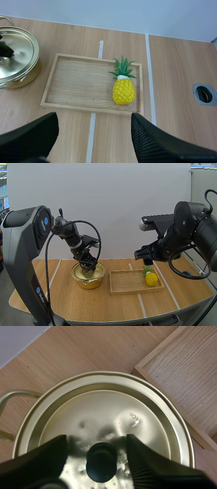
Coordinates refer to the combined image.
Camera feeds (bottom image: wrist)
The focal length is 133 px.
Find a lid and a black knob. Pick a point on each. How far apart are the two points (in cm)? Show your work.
Lid: at (112, 411), depth ≈ 13.3 cm
Black knob: at (102, 463), depth ≈ 10.2 cm
Difference in the image plane ≈ 4.1 cm
Depth difference = 13.3 - 10.2 = 3.1 cm
Straight-line distance = √(difference in the image plane² + depth difference²) = √(4.1² + 3.1²) = 5.1 cm
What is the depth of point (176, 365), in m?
0.20
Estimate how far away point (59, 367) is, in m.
0.21
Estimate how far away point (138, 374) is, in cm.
19.0
